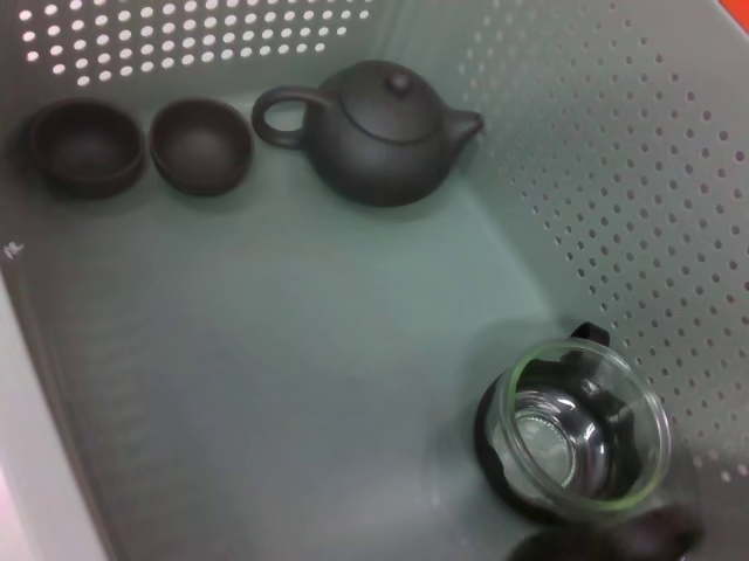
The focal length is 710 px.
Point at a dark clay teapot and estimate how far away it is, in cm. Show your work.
Pixel: (380, 137)
Edges: (324, 179), (402, 67)
Apparent span = sqrt((402 - 324)^2 + (179 - 67)^2) = 136 px
Physical span ≈ 6.9 cm
Distance from the camera = focal length * physical span / apparent span = 710 * 6.9 / 136 = 36.0 cm
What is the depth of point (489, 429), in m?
0.31
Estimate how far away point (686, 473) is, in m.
0.34
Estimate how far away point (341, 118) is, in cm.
34.8
